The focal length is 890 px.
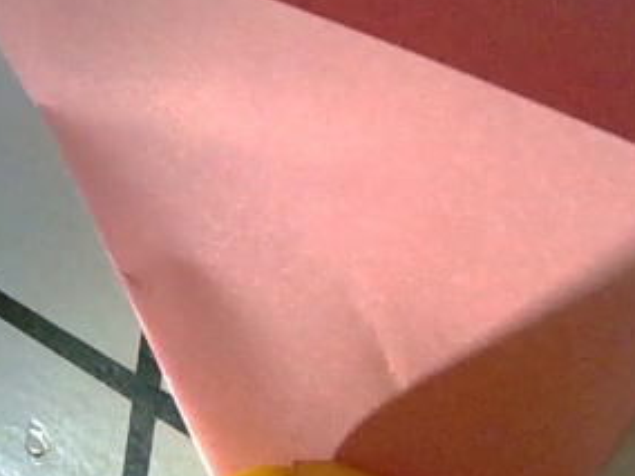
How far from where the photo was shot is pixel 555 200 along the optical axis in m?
0.07

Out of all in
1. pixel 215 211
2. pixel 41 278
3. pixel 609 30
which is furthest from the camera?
pixel 41 278

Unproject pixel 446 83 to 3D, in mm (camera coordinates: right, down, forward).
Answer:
(11, -13, 74)

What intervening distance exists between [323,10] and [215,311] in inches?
1.34

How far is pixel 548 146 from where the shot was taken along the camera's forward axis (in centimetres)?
7.1

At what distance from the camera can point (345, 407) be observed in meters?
0.09

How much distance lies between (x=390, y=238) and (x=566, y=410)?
0.02m

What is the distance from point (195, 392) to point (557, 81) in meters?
0.05

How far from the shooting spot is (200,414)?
0.328 ft

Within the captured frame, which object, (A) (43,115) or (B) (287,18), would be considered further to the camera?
(A) (43,115)

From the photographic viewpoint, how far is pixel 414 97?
0.249 feet

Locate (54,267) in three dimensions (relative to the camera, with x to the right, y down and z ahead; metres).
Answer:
(-0.033, 0.004, 0.111)

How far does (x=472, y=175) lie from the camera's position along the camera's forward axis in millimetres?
75

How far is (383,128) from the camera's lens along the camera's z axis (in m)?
0.08

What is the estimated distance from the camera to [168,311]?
0.321 ft

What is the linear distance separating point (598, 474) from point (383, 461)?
20 millimetres

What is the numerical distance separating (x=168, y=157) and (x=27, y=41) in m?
0.03

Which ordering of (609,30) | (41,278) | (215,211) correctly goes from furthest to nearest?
1. (41,278)
2. (215,211)
3. (609,30)

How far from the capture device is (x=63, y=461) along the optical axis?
0.389 feet

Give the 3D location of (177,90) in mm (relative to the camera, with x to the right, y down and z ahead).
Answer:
(-14, -15, 89)

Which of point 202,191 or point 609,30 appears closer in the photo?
point 609,30

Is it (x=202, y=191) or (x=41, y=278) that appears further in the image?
(x=41, y=278)
